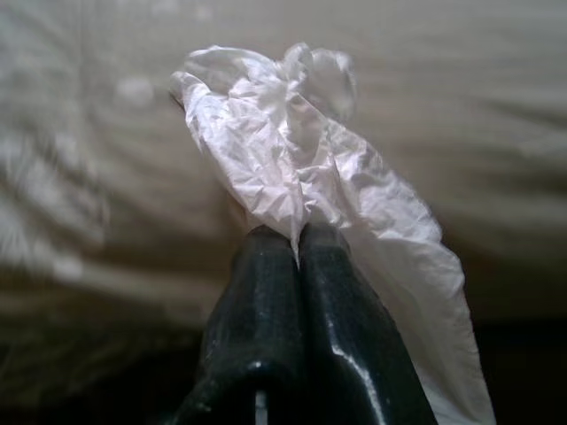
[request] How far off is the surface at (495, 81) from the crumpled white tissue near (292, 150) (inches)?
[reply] 4.8 in
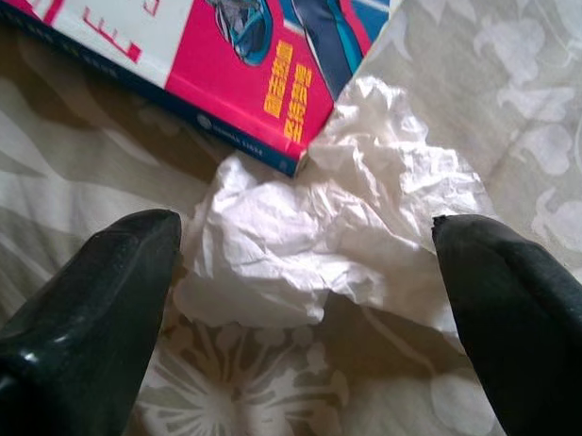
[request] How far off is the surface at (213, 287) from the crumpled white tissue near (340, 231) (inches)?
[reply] 1.6 in
